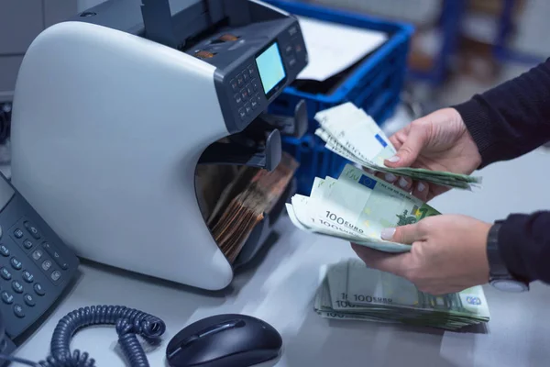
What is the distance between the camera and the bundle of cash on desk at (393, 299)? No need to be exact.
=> 90 cm.
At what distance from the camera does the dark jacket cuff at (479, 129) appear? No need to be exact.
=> 100 cm.
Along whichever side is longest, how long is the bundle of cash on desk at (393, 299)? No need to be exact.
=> 15 cm.
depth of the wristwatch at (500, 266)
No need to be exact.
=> 80 cm.
